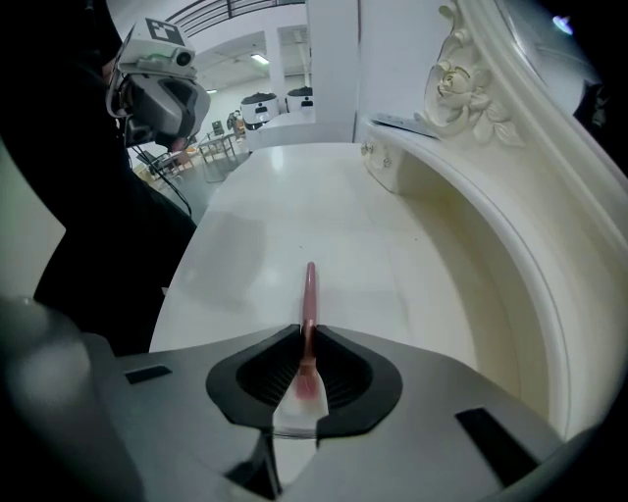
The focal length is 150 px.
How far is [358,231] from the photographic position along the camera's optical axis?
16.9cm

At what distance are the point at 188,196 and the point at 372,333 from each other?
2.603 meters

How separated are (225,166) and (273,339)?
2.914m

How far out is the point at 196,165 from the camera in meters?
2.342

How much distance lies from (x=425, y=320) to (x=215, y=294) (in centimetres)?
19.7

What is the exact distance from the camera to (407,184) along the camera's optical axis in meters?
0.197

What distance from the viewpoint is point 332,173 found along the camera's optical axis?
0.857 feet

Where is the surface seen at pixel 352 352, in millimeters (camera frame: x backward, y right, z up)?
(-68, 21, -53)

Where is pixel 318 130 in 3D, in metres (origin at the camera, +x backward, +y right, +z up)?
(-0.760, 0.037, 0.745)

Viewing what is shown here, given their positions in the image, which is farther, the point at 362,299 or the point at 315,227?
the point at 315,227

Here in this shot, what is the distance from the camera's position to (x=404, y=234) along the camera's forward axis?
6.42 inches

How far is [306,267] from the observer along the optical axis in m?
0.144

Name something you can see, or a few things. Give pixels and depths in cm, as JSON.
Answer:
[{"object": "slim pink makeup brush", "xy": [309, 290], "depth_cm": 12.1}]

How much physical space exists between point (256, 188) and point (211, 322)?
0.711 ft

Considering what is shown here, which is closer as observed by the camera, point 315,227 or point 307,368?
point 307,368

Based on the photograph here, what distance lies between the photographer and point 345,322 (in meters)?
0.112

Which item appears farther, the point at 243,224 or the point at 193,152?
the point at 193,152

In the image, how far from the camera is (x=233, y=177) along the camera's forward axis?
0.918ft
